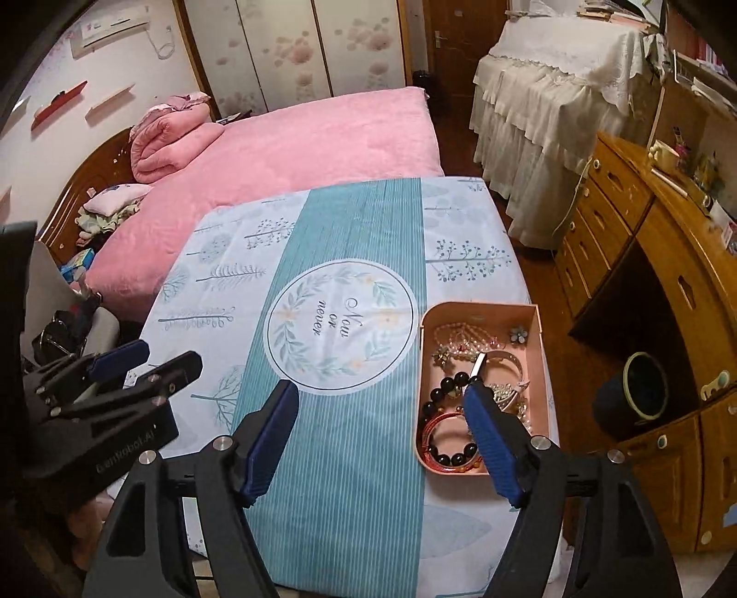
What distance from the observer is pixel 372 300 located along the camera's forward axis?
37.2cm

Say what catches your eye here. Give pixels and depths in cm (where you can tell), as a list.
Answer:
- air conditioner (115, 27)
- counter (349, 460): 26.5 cm

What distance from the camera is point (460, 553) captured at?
0.196 metres

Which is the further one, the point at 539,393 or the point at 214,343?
the point at 214,343

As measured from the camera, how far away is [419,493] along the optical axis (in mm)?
239

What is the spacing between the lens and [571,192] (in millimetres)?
883

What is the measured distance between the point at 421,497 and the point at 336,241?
1.258 feet

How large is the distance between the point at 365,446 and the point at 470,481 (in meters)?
0.114

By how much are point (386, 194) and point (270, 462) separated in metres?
0.510

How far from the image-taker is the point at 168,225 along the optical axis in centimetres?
86.3

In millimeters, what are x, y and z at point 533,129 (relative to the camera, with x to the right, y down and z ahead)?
(645, -793, 868)

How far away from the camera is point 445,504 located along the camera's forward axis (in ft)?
0.751

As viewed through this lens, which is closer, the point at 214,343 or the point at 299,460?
the point at 299,460

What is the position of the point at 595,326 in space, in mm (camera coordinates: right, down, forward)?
(868, 40, 900)

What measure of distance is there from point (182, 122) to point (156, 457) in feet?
7.178

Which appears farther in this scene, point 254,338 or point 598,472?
point 254,338

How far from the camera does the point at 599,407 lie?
779mm

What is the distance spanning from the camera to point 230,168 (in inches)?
41.16
